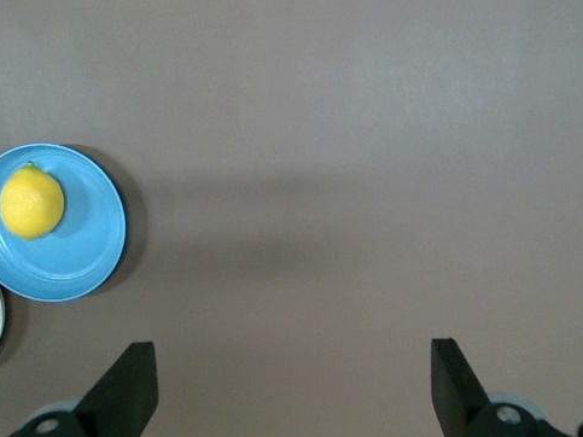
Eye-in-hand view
How much jaw opening does the lemon require (mm)? Tell me briefly.
=> roughly 76 mm
Tell me the distance from the viewpoint to the lemon. I need it in mm. Tell me briefly.
=> 533 mm or so.
